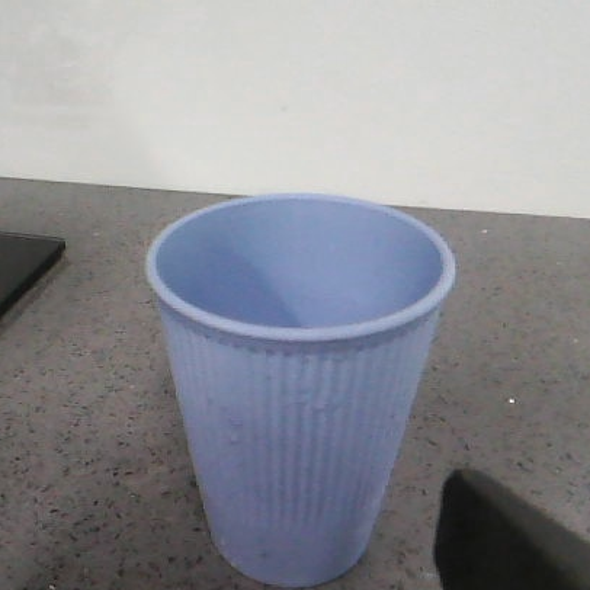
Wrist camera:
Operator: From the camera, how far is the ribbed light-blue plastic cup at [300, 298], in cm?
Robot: 23.8
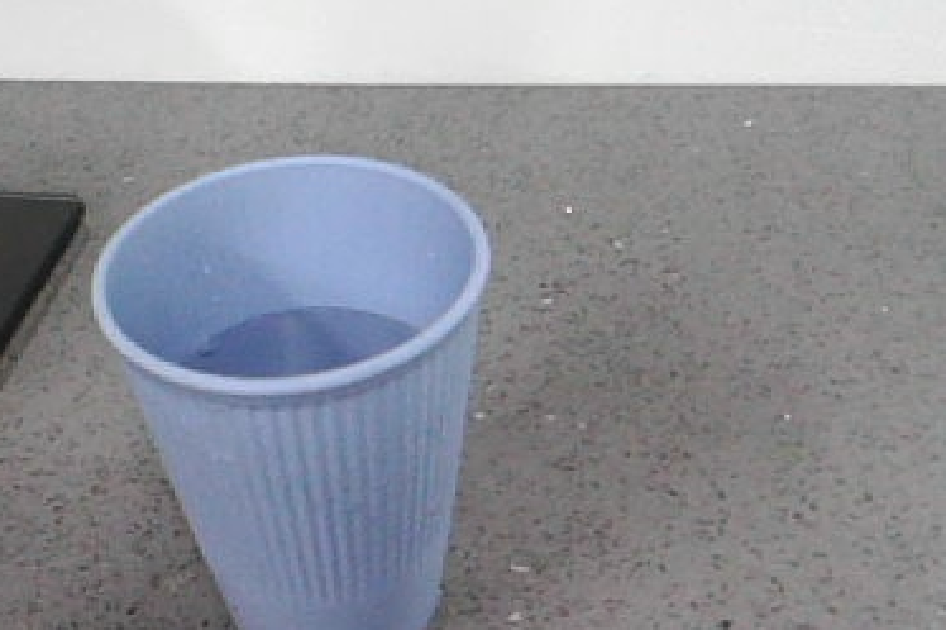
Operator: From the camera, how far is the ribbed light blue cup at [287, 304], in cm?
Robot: 30.2
